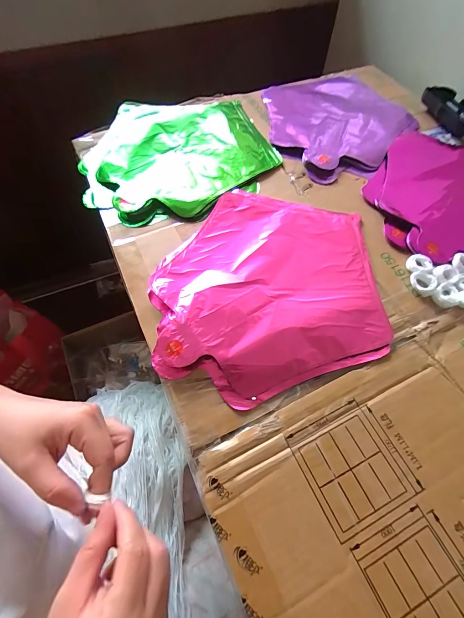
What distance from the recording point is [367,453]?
0.821 ft

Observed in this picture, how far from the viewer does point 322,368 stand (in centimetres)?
28.1

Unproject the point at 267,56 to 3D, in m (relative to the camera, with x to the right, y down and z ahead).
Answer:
(0.106, -0.762, 0.897)

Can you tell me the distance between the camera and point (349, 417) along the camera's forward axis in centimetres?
26.4

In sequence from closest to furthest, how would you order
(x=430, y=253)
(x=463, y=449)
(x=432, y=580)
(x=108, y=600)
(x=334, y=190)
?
(x=108, y=600), (x=432, y=580), (x=463, y=449), (x=430, y=253), (x=334, y=190)

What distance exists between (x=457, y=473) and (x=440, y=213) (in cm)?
29.9

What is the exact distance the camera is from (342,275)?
0.33 meters

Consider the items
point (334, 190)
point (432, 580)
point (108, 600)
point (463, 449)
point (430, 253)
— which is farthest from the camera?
point (334, 190)

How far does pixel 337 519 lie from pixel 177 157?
0.45 metres

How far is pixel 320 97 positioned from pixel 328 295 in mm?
404

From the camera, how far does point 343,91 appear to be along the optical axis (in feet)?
1.71

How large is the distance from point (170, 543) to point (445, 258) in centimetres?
47.2

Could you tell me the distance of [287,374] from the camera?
0.28 m

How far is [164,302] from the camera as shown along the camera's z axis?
300 millimetres

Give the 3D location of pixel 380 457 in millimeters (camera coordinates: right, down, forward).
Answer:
(124, 124, 249)

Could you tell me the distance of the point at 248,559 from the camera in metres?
0.22

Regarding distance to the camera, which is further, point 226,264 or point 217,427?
point 226,264

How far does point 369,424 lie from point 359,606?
0.401 feet

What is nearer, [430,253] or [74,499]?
[74,499]

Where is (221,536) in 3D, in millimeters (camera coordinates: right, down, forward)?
(-8, 173, 226)

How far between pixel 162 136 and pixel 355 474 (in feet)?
1.60

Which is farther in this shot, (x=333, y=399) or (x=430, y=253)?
(x=430, y=253)

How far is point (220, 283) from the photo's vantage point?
0.32m
